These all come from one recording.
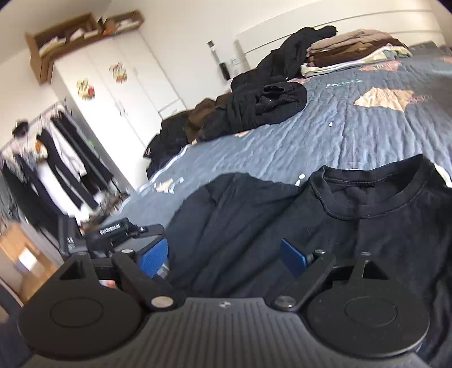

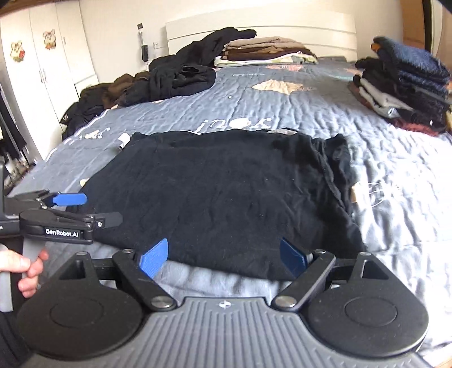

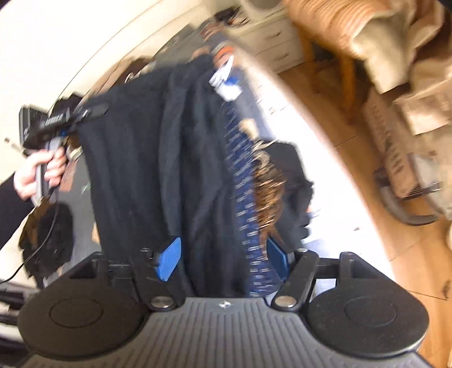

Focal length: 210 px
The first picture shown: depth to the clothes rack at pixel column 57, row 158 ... 1.57 m
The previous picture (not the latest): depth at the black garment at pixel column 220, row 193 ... 0.34 m
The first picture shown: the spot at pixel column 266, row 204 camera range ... 0.33 m
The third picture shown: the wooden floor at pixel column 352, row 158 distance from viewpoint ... 0.80 m
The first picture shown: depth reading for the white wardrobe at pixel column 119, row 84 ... 1.92 m
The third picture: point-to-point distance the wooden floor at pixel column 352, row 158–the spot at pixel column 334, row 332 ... 0.95 m
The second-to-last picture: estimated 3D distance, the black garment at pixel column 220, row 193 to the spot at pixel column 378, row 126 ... 0.49 m
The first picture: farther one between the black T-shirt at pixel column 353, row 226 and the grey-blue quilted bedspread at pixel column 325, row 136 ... The grey-blue quilted bedspread
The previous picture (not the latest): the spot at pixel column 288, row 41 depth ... 1.23 m
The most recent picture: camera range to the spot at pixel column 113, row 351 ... 0.03 m
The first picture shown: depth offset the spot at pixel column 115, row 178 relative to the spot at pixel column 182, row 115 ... 0.60 m
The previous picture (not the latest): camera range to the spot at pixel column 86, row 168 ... 0.49 m
